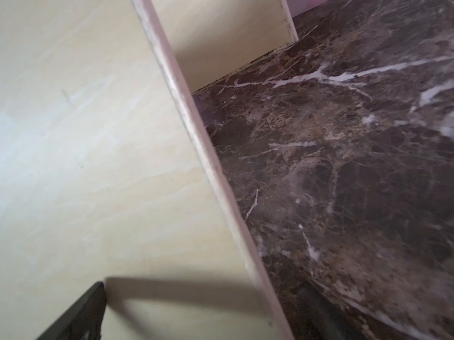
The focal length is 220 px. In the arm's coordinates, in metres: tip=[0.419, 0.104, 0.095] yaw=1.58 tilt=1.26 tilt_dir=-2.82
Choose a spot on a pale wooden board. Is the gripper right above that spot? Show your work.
Pale wooden board: at (59, 182)
Going straight down, the gripper lands at: (200, 271)
Offset right in the image ~ -0.019 m
Offset up in the image ~ 0.022 m
Image right, in the arm's axes = (cos(yaw), sin(yaw)) = (cos(1.58), sin(1.58)) = (-0.009, 1.000)
Image up, in the arm's axes = (-sin(yaw), cos(yaw)) = (-1.000, -0.009)
Move = offset right * image right + offset up * image up = -0.019 * (-0.009, 1.000) + 0.022 * (-1.000, -0.009) = (-0.022, -0.019) m
New position = tip + move = (0.419, 0.104) + (-0.022, -0.019) = (0.397, 0.085) m
Length of the move = sqrt((-0.022)**2 + (-0.019)**2) = 0.029 m
Lined up (within 0.02 m)? 0.029 >= 0.02, so no
